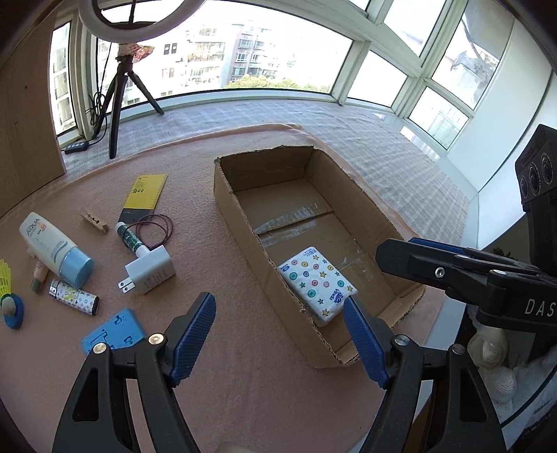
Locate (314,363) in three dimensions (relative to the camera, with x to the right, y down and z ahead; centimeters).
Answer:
(3.4, 12.3, 18.4)

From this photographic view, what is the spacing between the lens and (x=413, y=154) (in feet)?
2.265

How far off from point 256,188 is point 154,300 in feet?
0.683

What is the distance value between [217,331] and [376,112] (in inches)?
47.91

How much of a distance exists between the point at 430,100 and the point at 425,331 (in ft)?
4.955

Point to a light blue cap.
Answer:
(76, 268)

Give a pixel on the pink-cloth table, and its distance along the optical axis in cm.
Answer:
(244, 383), 16.8 cm

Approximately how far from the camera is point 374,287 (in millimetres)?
262

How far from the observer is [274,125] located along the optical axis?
1.476 ft

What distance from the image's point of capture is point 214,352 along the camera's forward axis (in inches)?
7.06

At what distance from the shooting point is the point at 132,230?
22.4 centimetres

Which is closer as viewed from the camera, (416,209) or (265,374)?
(265,374)

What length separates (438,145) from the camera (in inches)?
40.76

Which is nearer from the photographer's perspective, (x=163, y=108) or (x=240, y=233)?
(x=240, y=233)

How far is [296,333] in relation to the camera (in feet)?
0.627

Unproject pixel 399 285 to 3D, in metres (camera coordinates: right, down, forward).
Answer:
(0.163, 0.065, 0.256)

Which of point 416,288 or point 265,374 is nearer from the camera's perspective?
point 265,374

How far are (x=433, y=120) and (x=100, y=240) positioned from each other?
5.623 ft

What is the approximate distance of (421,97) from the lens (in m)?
0.987
